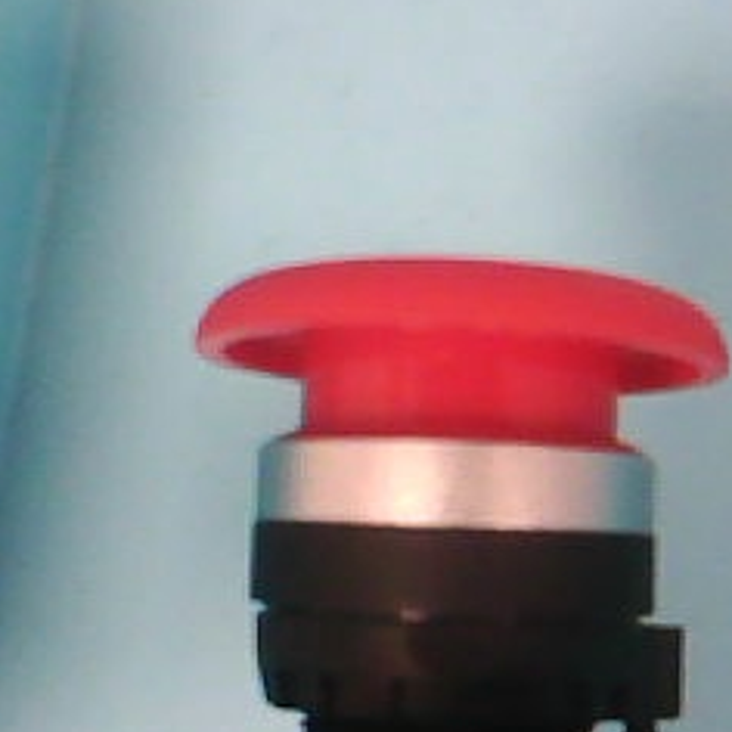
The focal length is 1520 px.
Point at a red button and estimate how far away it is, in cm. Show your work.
Location: (404, 345)
Opposite edges: (199, 337), (726, 360)
Size in pixels = √((726 − 199)² + (360 − 337)²) = 528 px
Actual size ≈ 4.1 cm
Distance from the camera = focal length × actual size ÷ size in pixels = 1520 × 4.1 ÷ 528 = 11.8 cm
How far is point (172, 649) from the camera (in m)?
0.213
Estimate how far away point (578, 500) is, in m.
0.111
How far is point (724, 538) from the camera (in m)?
0.208
